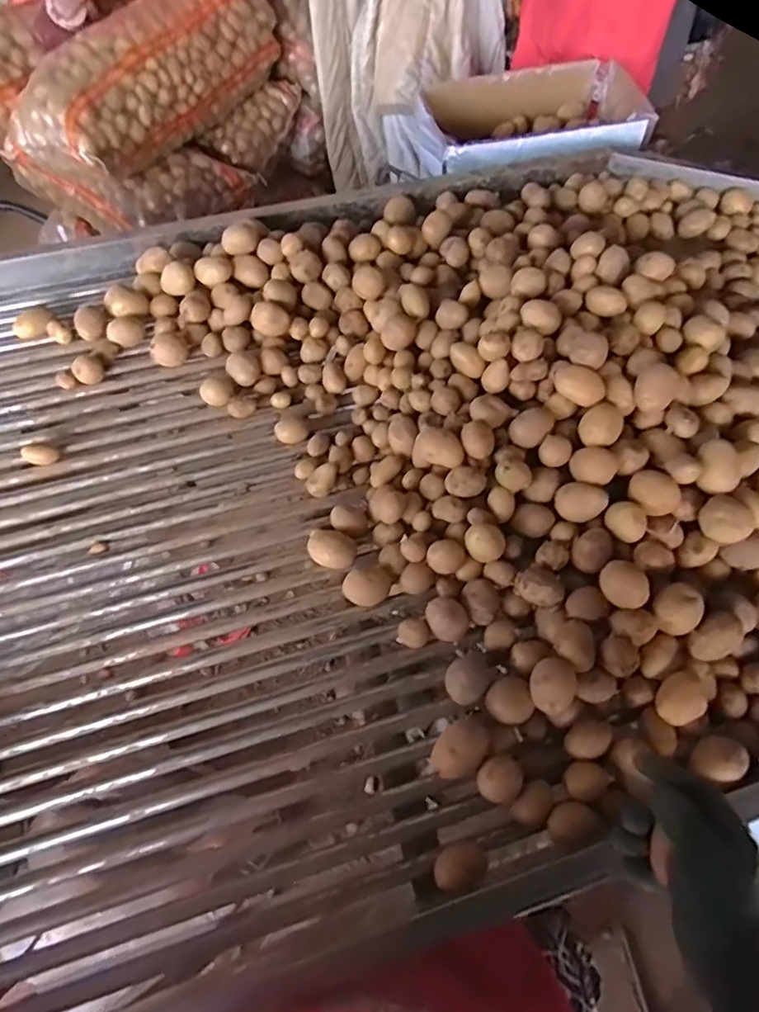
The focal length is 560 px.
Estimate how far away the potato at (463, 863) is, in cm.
50.1
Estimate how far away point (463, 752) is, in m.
0.517
